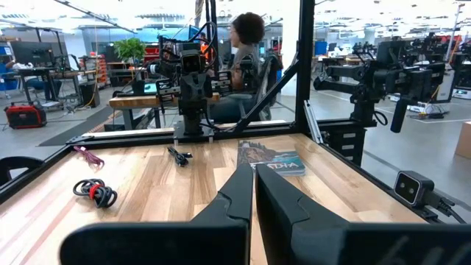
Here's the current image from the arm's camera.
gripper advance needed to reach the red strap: 29.0 centimetres.
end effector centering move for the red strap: 27.8 centimetres left; 19.1 centimetres down.
